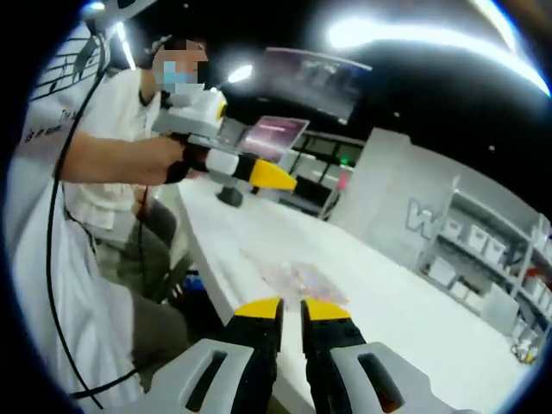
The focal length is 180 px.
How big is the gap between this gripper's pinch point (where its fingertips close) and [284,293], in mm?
61

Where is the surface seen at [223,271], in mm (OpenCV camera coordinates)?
(-61, 55, 164)

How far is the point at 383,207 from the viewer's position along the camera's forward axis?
2.69m

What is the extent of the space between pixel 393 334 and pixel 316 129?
485.7 centimetres

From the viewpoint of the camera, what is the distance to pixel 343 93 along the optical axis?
602mm

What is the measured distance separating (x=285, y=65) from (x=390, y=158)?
2.63m

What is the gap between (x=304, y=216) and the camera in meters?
0.92

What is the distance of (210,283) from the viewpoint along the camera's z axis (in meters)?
0.15

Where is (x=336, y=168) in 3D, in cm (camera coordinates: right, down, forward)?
(114.4, -105.5, 398.4)

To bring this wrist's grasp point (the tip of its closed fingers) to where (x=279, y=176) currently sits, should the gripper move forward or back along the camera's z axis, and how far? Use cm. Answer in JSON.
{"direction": "forward", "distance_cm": 4.7}

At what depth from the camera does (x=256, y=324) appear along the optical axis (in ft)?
0.23

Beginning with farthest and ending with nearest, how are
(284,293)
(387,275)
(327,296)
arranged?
(387,275)
(327,296)
(284,293)

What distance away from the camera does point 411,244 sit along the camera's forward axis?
2307 millimetres

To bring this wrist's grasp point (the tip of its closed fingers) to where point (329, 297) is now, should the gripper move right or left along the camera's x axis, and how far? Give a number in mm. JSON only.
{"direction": "right", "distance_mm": 44}

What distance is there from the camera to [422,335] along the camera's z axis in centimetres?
18.8

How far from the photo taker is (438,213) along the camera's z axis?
211.0 centimetres

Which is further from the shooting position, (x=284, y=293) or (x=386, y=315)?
(x=386, y=315)

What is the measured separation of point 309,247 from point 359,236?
2570mm

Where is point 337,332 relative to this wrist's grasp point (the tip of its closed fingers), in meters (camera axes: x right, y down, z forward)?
(0.011, -0.003, -0.061)

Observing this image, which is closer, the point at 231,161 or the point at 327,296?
the point at 231,161

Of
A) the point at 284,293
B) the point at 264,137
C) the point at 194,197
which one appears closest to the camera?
the point at 284,293

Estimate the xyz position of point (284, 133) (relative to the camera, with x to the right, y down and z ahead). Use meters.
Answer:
(-0.010, -0.344, 0.719)

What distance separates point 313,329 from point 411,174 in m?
3.26

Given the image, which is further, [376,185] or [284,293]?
[376,185]

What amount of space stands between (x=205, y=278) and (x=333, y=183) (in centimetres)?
406.1

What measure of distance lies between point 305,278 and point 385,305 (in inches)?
6.77

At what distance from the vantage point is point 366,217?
2.71 m
